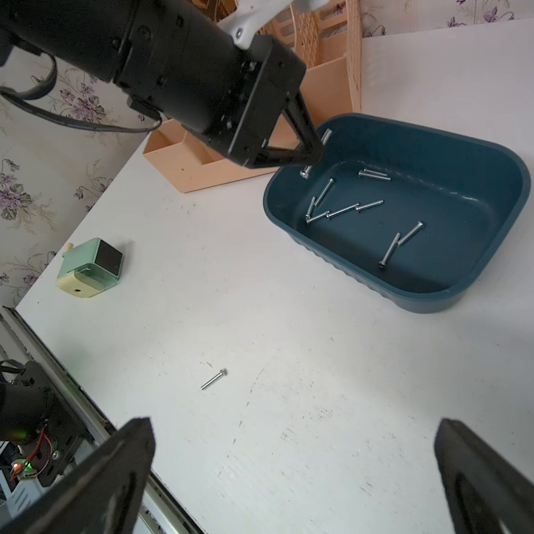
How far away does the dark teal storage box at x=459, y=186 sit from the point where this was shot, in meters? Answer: 0.327 meters
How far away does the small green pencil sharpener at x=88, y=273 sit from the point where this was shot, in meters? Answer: 0.469 meters
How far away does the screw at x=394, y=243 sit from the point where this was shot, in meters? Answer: 0.333 meters
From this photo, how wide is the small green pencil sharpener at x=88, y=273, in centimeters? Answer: 9.0 centimeters
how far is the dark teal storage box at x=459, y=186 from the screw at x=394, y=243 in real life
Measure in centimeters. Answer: 9.0 centimeters
